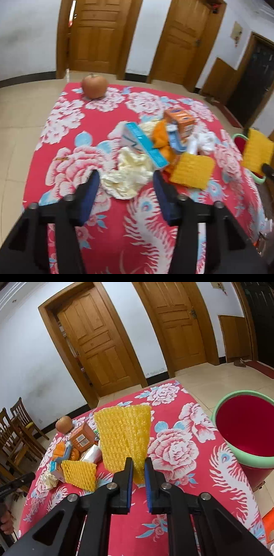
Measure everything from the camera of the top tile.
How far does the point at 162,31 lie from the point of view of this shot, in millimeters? About 1297 millimeters
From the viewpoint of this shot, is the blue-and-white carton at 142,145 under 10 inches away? Yes
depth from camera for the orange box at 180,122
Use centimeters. About 21.3 centimeters
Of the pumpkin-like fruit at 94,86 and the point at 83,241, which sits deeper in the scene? The pumpkin-like fruit at 94,86
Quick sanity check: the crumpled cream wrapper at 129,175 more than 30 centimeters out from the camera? No
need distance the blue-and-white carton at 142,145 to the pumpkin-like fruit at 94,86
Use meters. About 0.202 meters
